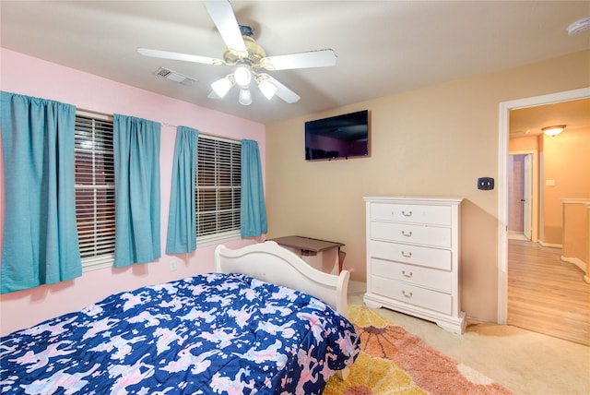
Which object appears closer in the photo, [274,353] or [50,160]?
[274,353]

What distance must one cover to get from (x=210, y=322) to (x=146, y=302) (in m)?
0.57

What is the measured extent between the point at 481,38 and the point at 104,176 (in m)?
3.54

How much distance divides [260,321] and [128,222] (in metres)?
1.97

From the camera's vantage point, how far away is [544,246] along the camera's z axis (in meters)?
5.05

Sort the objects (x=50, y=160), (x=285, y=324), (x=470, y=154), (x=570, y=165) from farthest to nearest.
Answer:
(x=570, y=165) → (x=470, y=154) → (x=50, y=160) → (x=285, y=324)

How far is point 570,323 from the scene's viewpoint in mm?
2312

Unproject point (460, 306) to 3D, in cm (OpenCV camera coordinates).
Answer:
(170, 112, 253)

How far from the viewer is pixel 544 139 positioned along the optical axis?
503cm

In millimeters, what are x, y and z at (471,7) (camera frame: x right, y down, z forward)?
(1072, -1151, 1499)

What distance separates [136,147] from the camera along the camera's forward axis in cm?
262

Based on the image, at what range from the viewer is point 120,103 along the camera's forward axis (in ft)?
8.33

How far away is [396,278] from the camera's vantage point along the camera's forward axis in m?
2.58

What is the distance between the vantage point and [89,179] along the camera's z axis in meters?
2.45

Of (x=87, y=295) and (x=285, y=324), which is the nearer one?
(x=285, y=324)

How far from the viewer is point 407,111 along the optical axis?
9.18 feet

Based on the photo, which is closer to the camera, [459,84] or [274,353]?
[274,353]

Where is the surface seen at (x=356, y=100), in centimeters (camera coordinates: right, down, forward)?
(76, -120, 305)

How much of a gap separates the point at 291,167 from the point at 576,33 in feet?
9.86

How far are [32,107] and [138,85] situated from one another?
35.0 inches

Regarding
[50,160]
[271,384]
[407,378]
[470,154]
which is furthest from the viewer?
[470,154]

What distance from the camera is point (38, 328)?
4.59 ft

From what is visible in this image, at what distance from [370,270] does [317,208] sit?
3.86 ft
